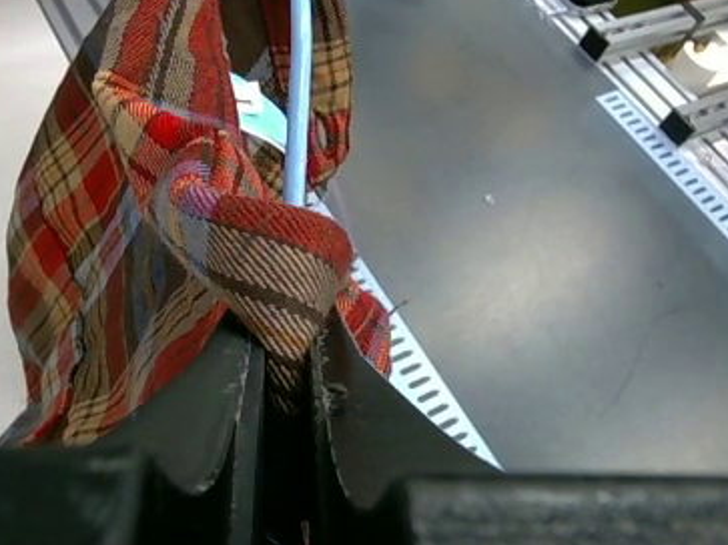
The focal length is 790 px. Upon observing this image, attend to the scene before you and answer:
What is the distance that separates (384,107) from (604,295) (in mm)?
246

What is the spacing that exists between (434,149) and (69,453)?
0.673 meters

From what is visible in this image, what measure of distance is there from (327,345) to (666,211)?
687mm

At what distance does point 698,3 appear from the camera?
90.6 cm

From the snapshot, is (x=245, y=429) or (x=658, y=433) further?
(x=658, y=433)

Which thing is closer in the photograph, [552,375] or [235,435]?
[235,435]

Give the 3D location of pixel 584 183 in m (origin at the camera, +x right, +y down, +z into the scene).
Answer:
(0.197, -0.081, 0.726)

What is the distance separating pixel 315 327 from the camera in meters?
0.120

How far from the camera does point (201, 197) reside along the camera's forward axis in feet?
0.412

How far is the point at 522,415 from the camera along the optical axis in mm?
568

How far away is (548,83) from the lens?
2.613 ft

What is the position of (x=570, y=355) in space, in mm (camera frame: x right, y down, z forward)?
(153, 61, 612)

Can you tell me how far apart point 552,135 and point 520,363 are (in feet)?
0.853

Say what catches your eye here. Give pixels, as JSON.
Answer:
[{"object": "blue wire", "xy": [301, 39]}]

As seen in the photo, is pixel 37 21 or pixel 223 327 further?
pixel 37 21

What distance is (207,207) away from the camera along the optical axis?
0.405 ft

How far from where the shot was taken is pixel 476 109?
740 mm

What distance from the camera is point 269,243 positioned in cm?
11.7
